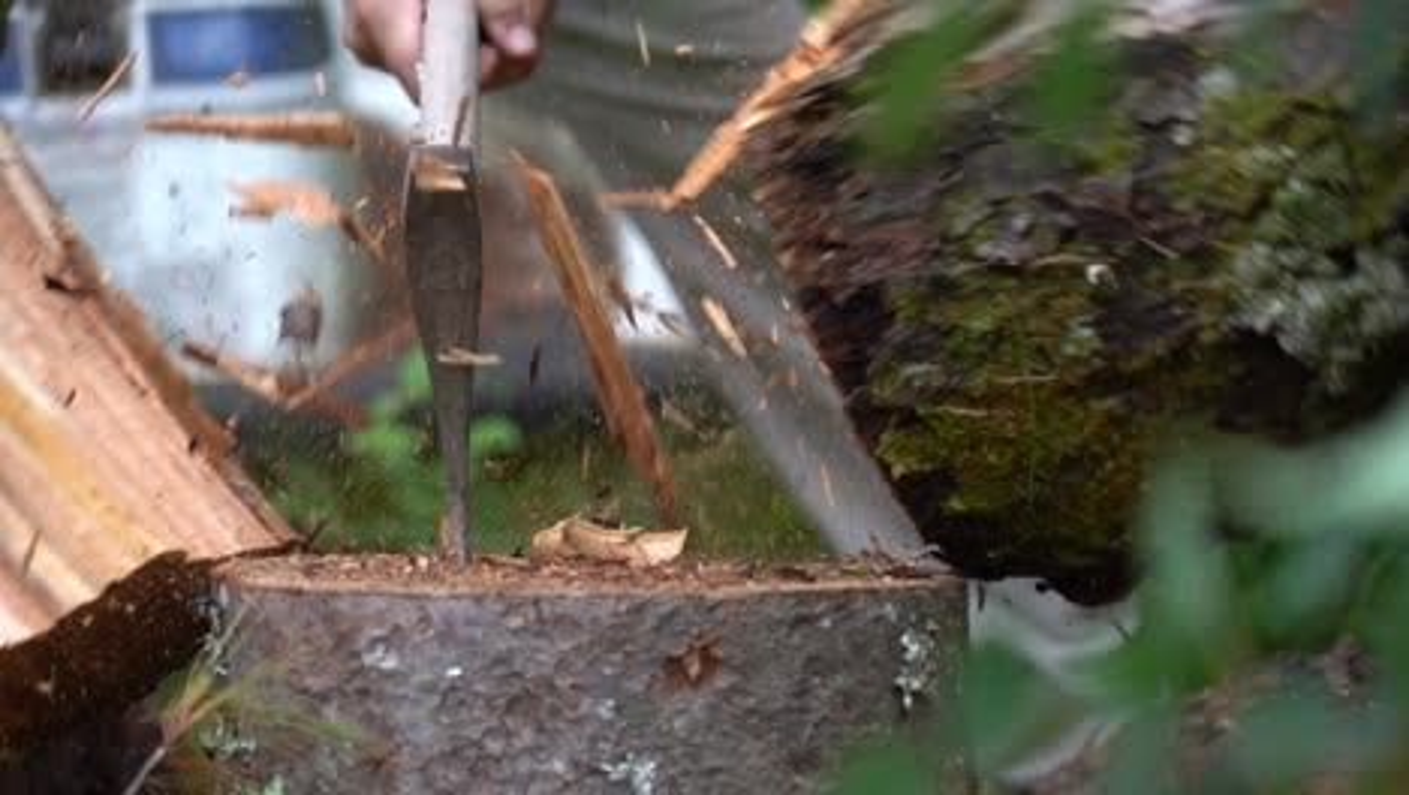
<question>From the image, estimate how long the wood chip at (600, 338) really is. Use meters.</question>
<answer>0.180 meters</answer>
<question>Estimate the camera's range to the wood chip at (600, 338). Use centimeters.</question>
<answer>150.7 centimeters</answer>
